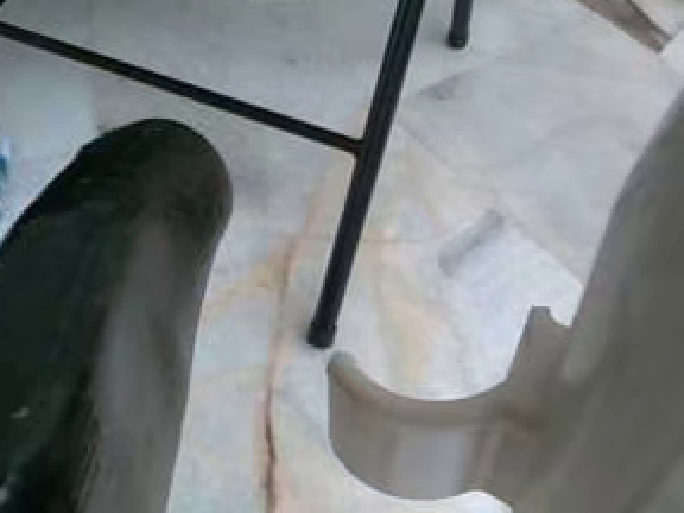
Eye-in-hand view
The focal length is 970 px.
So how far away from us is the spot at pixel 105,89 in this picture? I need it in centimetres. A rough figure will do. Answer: Depth: 105 centimetres.
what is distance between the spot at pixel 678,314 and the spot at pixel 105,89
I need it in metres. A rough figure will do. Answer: I'd say 1.04 metres.
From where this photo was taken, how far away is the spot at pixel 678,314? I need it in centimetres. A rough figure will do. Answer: Somewhere near 7 centimetres.
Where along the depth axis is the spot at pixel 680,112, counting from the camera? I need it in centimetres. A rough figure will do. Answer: About 7 centimetres.
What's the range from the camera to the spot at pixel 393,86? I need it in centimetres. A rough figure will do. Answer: I'd say 76 centimetres.
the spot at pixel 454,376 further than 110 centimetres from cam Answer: No
